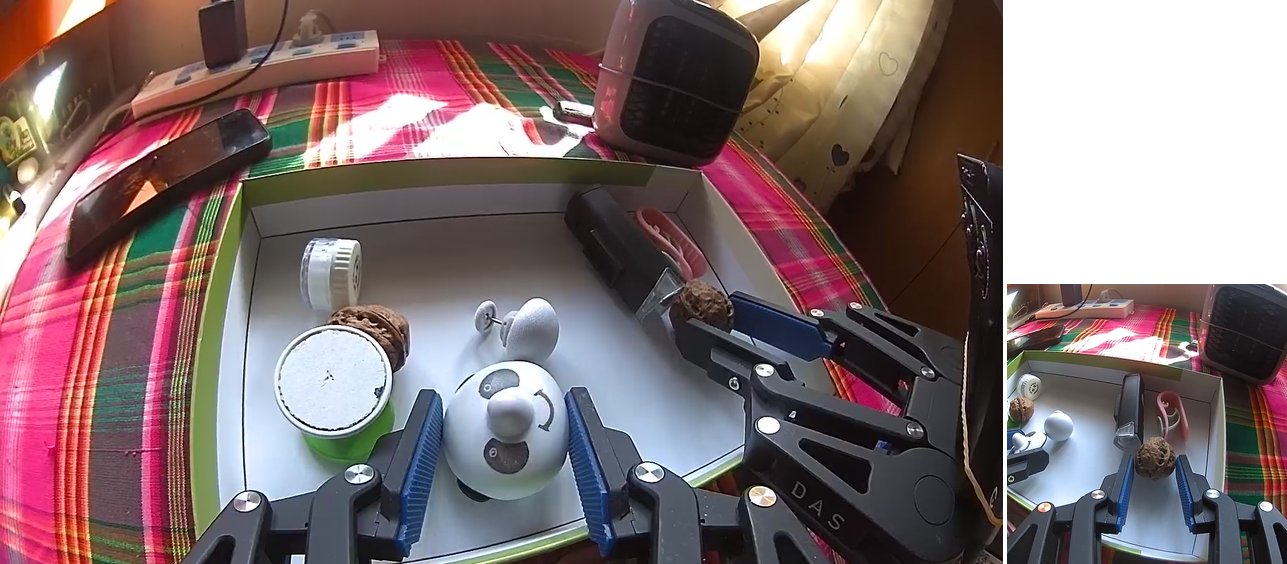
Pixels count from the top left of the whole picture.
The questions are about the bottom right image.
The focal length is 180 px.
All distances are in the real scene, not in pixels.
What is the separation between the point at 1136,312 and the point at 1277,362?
0.327 m

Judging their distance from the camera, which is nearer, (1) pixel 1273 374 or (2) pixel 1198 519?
(2) pixel 1198 519

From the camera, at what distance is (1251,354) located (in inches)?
6.84

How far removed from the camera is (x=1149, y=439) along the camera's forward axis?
12.5cm

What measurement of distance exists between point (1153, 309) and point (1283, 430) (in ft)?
1.268

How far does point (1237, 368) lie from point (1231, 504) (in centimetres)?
18.0

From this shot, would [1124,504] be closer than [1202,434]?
Yes

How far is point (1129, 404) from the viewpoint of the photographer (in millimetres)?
141

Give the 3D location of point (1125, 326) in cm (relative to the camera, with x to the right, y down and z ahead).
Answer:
(-4.2, -17.9, 29.7)

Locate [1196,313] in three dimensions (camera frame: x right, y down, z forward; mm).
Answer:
(124, -281, 384)

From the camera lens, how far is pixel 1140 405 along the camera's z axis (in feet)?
0.470

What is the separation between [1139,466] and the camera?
0.385ft

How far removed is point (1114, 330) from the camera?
11.24 inches

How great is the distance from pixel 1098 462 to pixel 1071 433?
3.7 centimetres

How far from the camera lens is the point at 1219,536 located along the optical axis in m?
0.054

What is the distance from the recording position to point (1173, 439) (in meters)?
0.153

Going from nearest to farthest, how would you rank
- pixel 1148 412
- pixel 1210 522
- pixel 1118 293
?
pixel 1210 522
pixel 1148 412
pixel 1118 293

